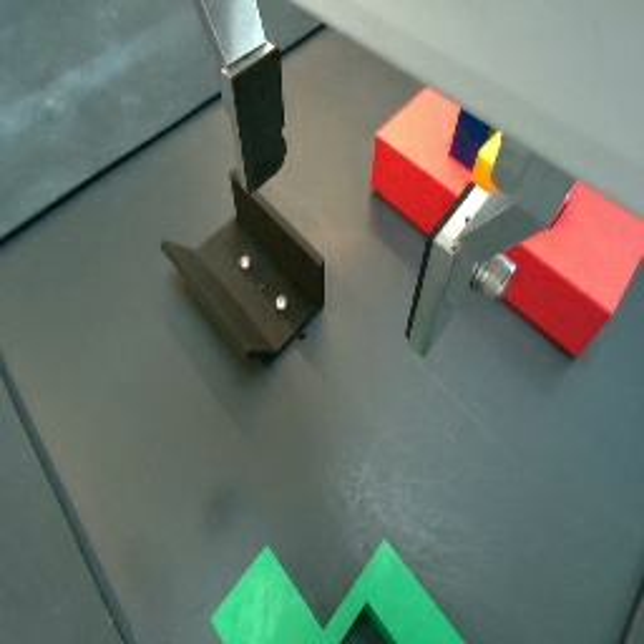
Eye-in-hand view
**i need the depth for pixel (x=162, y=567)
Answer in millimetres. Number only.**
266

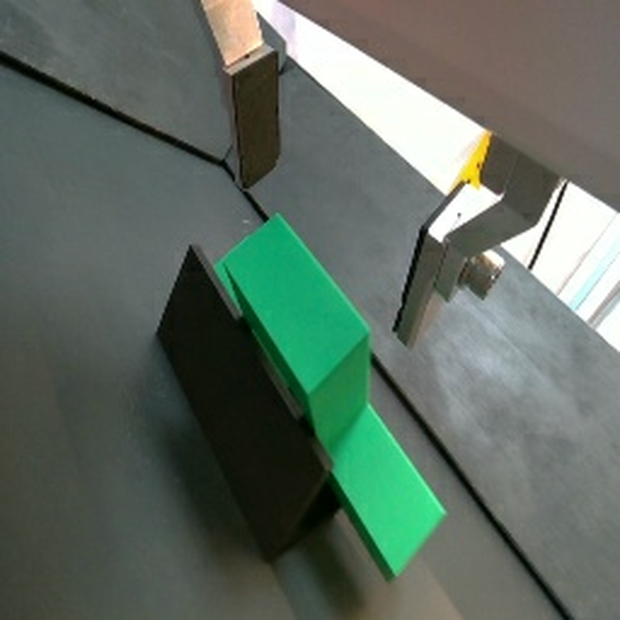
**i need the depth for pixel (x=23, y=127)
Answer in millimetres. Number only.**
288

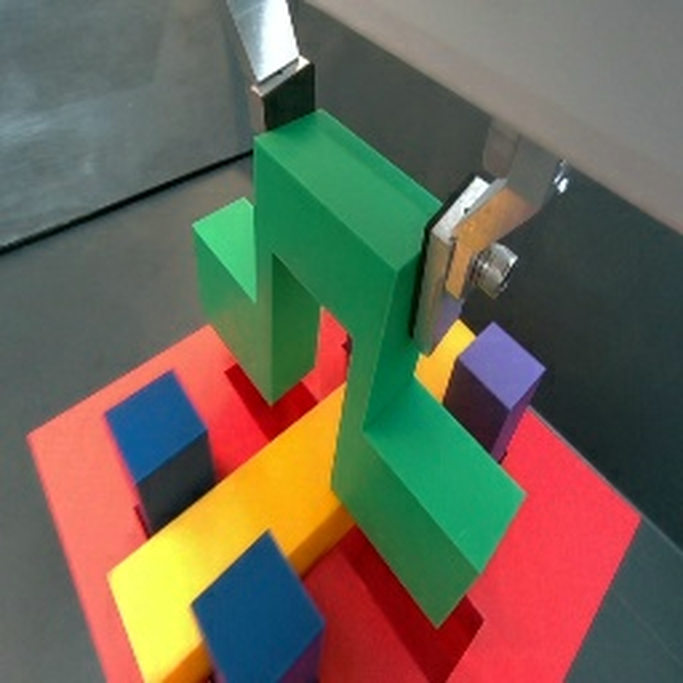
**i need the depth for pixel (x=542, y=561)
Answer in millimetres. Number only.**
199

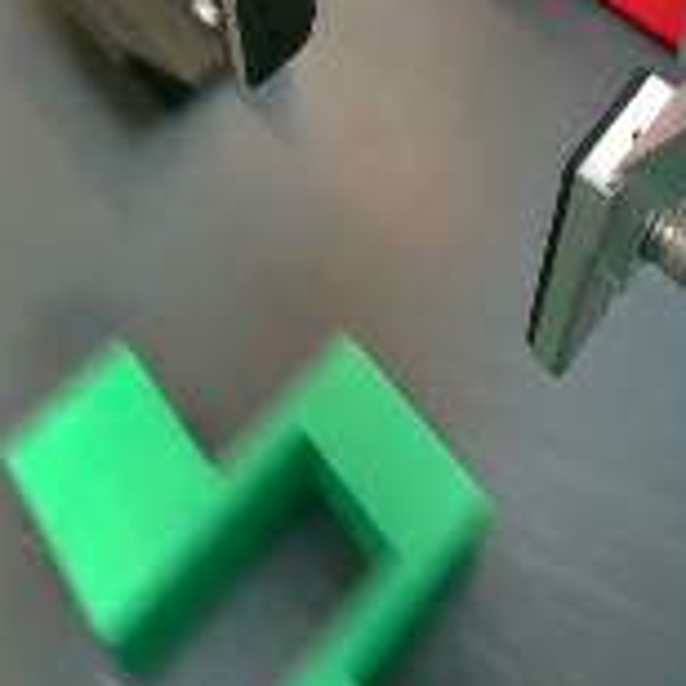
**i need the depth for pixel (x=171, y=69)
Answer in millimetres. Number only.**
312

